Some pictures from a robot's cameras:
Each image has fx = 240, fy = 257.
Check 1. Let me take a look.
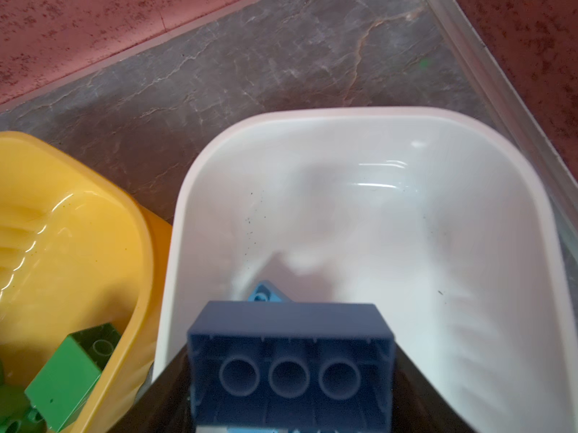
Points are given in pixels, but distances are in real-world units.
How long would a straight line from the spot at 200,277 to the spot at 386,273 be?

11.5 centimetres

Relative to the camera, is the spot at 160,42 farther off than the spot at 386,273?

Yes

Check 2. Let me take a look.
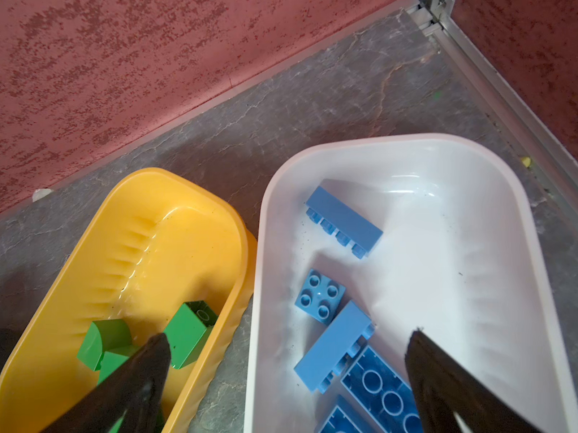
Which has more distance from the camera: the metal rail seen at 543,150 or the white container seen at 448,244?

The metal rail

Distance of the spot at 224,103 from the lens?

30.9 centimetres

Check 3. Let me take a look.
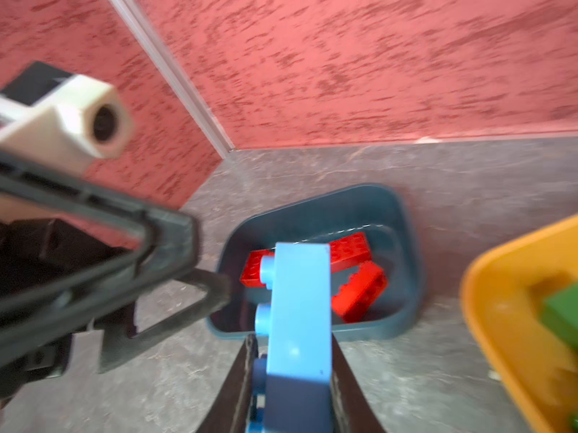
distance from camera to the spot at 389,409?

21.5 centimetres

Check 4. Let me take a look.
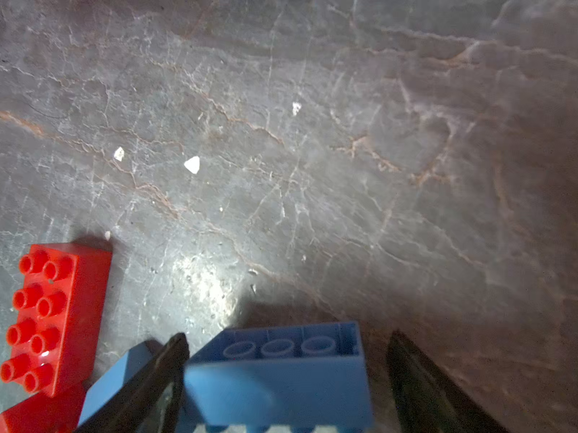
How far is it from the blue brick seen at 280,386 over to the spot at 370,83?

11.8 centimetres

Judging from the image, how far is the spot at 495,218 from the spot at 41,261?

20.8 centimetres

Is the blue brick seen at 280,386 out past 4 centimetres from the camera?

Yes

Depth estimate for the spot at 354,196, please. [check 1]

17.0 centimetres

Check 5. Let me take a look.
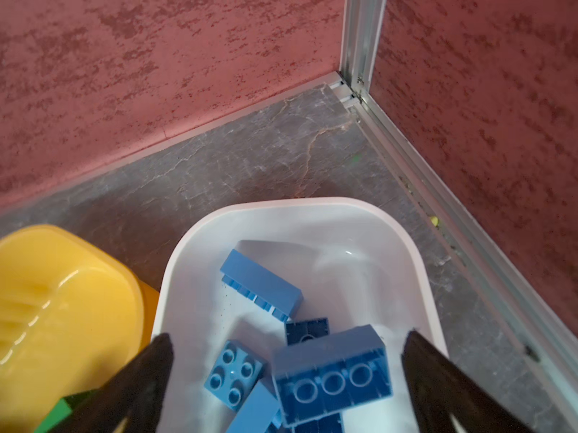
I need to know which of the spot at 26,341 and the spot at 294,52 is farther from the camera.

The spot at 294,52

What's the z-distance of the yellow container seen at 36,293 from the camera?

21.9 centimetres

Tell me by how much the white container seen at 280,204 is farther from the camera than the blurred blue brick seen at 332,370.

4.8 centimetres

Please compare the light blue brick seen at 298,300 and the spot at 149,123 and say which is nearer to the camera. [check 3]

The light blue brick seen at 298,300

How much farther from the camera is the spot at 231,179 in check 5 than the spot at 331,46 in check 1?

6.5 centimetres

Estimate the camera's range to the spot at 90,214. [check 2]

31.8 centimetres

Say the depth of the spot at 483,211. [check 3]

28.2 centimetres

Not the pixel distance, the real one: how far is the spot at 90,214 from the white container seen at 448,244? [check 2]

41.1 centimetres

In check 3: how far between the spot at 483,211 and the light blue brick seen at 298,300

30.1 centimetres

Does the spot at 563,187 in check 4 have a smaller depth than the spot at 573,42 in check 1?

Yes

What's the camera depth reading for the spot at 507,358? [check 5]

17.7 centimetres

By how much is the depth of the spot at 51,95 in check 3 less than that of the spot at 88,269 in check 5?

11.5 centimetres

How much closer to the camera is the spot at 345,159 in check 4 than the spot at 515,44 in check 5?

6.4 centimetres

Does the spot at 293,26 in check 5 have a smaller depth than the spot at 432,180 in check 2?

No

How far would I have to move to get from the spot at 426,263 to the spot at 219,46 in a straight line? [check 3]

53.7 centimetres

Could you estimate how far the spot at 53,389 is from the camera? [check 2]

23.1 centimetres

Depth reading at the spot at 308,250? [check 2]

22.9 centimetres

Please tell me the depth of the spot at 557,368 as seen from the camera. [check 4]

9.1 centimetres

